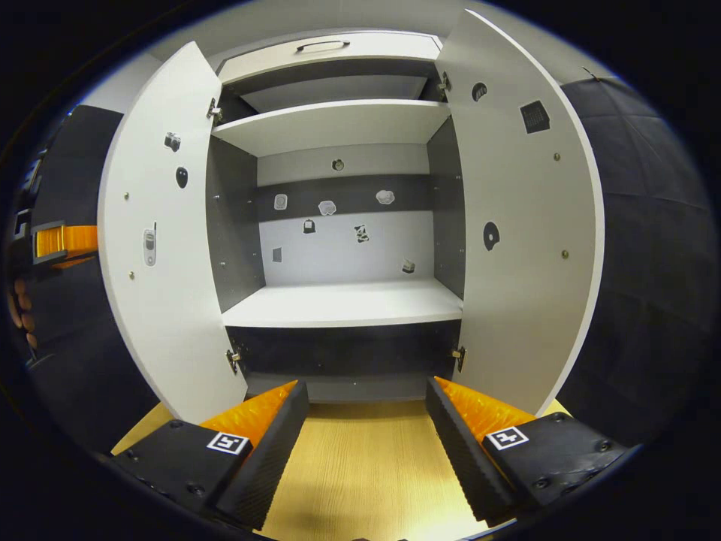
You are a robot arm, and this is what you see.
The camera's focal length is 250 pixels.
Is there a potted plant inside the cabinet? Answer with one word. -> No
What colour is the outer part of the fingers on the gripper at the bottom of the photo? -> The outer part of the gripper's fingers is orange.
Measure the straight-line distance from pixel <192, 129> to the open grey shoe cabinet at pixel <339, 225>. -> about 45.5 cm
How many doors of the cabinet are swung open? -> Two doors
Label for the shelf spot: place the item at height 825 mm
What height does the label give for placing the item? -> The label gives a height of 825 mm.
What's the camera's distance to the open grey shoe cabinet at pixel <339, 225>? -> about 62.4 cm
